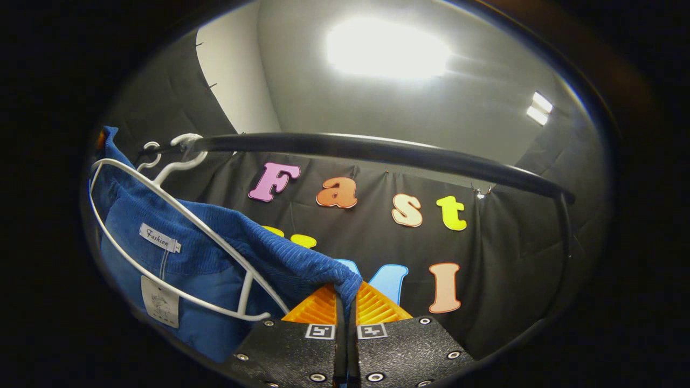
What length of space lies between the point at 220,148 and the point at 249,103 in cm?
186.5

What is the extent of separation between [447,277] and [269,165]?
1227mm

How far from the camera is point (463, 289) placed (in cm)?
54.6

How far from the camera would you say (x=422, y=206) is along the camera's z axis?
2.934 feet

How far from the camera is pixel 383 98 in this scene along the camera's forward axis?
148.9cm

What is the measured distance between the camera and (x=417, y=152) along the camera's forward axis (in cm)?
9.7

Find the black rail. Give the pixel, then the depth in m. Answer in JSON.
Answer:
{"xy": [377, 153], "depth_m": 0.102}

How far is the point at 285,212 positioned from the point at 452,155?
2.794 feet

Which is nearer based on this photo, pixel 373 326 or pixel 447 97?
pixel 373 326

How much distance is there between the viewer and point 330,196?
920mm

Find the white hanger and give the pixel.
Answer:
[178,215]

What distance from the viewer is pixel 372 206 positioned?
2.904 ft

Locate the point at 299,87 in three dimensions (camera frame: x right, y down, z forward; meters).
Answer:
(-0.518, -1.405, 1.524)

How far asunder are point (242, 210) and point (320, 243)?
0.490 m

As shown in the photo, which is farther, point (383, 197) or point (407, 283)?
point (383, 197)

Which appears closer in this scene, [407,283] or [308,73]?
[407,283]

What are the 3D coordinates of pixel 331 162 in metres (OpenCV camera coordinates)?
(-0.097, -0.263, 1.107)

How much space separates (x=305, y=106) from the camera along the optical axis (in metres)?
1.799

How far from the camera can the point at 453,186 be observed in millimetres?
1018
